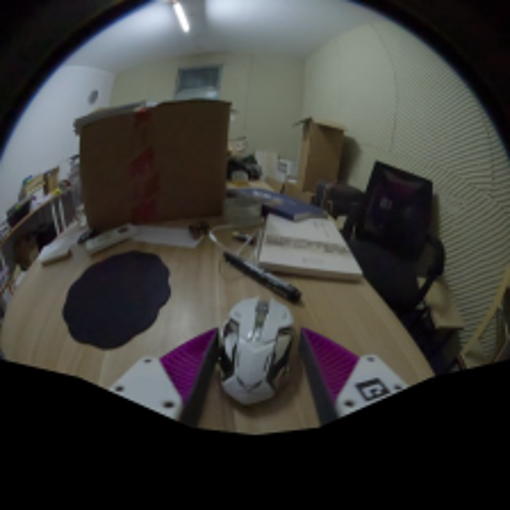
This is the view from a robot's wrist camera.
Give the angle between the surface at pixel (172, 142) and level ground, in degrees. about 90°
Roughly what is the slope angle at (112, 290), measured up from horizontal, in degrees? about 0°
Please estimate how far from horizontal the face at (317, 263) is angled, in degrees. about 1°
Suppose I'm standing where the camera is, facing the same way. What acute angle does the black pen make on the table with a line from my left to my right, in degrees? about 42°
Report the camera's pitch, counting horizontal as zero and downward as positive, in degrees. about 31°
